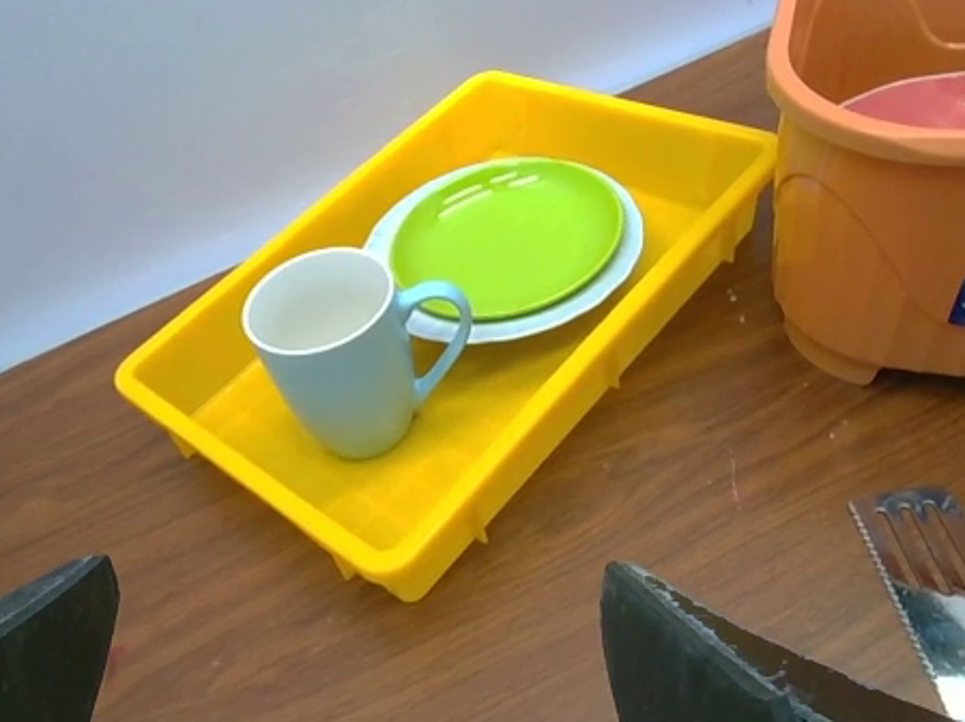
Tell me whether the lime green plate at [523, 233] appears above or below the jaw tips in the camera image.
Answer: above
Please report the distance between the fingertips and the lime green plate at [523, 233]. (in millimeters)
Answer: approximately 430 mm
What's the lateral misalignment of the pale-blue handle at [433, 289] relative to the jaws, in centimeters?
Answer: right: 2.7 cm
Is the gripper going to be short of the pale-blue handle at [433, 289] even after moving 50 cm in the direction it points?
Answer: no
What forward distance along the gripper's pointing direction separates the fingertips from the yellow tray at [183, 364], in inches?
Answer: approximately 12.4 in
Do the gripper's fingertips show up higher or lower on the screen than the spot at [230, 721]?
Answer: higher
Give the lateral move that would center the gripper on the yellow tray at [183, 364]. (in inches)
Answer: left: 5.0 in
